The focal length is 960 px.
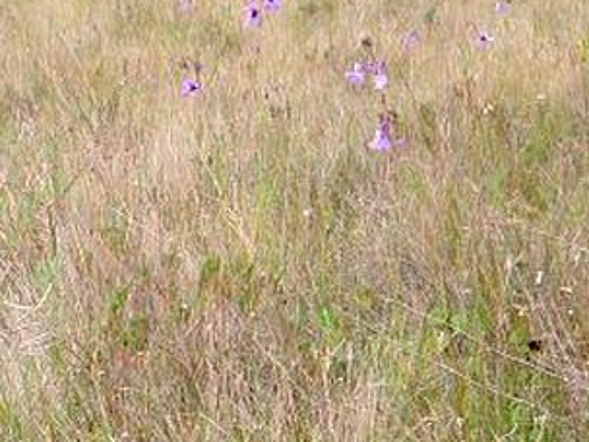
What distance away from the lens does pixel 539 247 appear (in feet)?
6.54

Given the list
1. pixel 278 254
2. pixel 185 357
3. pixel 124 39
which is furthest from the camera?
pixel 124 39

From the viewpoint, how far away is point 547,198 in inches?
90.5

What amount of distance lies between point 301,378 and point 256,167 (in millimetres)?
1151

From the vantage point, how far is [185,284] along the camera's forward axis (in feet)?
6.51

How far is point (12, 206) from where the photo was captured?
8.05ft

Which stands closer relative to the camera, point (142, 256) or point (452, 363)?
point (452, 363)

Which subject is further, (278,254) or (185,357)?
(278,254)

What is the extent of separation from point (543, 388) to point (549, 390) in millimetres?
10

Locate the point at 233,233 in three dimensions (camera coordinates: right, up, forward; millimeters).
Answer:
(-139, -27, 2180)

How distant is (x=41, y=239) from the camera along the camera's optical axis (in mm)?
2211

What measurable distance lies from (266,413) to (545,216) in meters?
1.00

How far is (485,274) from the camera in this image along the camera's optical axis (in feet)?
6.36

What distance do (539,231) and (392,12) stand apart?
12.1 feet

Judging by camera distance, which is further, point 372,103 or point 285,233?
point 372,103

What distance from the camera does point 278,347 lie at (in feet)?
5.68

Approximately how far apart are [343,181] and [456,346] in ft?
3.30

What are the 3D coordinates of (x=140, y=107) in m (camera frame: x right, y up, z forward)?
(-0.58, 0.42, 3.54)

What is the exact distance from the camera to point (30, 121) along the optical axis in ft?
11.3

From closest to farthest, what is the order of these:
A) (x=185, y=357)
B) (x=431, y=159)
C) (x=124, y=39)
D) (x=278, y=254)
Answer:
(x=185, y=357) → (x=278, y=254) → (x=431, y=159) → (x=124, y=39)

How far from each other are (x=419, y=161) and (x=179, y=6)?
375 cm

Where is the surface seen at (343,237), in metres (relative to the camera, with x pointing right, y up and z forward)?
(0.12, -0.04, 2.28)

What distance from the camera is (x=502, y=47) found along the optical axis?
395 cm
